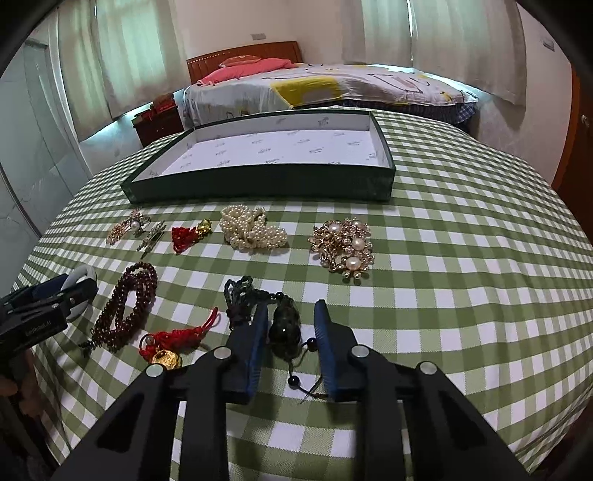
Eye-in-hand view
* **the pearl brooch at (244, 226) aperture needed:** 4.3 centimeters.
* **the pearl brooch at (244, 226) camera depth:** 16.6 centimeters.
